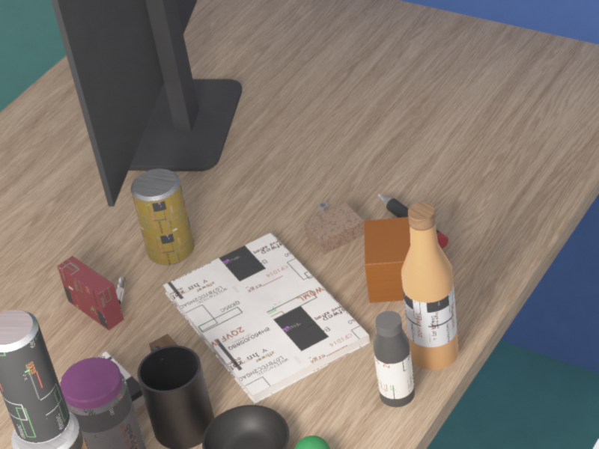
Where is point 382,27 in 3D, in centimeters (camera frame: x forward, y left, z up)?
(234.1, -13.5, 31.9)

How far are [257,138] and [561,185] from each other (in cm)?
46.1

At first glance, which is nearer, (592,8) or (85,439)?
(85,439)

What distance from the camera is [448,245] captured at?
1929mm

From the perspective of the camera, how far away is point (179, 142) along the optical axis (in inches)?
85.02

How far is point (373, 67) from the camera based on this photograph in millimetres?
2260

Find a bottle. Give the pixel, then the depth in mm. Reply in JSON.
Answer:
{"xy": [393, 361], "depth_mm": 1674}

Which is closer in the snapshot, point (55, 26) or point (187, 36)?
point (187, 36)

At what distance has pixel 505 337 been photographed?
279.0cm

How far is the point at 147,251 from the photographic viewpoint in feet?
6.46

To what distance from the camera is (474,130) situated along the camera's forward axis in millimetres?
2109

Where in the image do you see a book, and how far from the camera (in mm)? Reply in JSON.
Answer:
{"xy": [265, 316], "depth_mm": 1849}

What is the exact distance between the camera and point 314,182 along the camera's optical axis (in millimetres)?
2065

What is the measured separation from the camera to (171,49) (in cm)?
207.7

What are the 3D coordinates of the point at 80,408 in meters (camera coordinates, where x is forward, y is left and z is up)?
(1.613, 0.244, -0.206)

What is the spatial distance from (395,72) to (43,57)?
5.688 feet

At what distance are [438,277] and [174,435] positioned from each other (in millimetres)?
362

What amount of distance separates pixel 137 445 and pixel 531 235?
605 mm

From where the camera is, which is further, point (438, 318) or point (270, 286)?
point (270, 286)
